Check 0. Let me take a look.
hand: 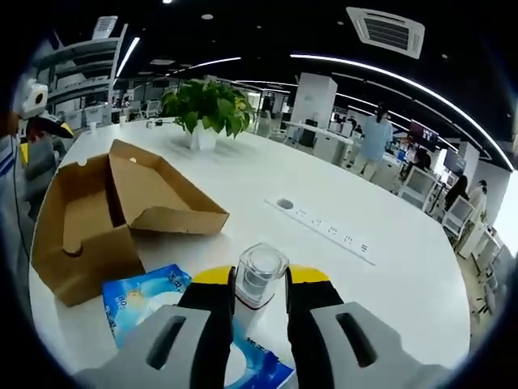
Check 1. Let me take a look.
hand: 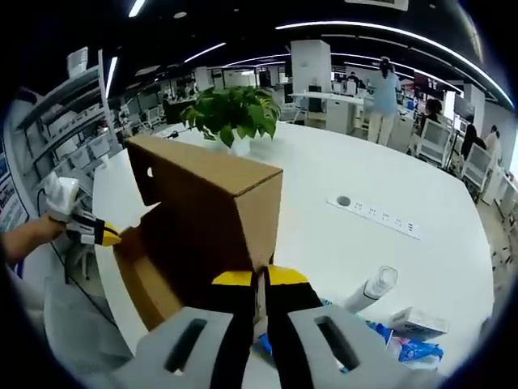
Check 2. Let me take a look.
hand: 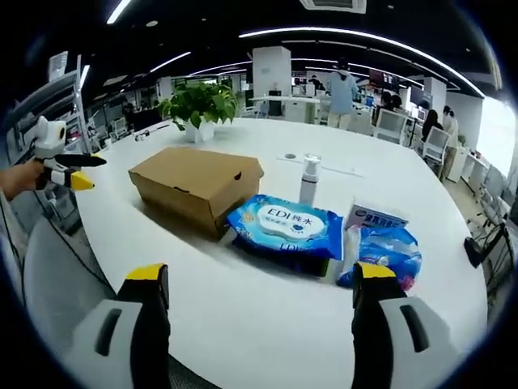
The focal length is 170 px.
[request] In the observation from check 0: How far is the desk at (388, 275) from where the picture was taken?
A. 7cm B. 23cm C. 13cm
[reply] B. 23cm
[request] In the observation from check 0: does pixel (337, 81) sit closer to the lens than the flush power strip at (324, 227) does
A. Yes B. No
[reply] B. No
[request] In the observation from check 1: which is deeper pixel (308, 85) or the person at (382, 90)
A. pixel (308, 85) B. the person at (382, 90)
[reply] A. pixel (308, 85)
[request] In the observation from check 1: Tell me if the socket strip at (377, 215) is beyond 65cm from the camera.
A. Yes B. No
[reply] B. No
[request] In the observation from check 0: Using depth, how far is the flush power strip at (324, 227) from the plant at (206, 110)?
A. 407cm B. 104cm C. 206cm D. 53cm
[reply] D. 53cm
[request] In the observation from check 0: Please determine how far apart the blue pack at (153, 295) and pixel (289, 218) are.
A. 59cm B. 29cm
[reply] B. 29cm
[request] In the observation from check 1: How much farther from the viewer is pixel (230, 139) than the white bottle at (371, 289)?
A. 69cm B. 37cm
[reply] B. 37cm
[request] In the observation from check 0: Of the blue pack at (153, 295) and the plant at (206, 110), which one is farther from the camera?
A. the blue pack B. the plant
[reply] B. the plant
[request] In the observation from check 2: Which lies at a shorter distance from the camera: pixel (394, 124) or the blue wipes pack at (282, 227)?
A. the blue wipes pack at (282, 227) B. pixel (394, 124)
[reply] A. the blue wipes pack at (282, 227)
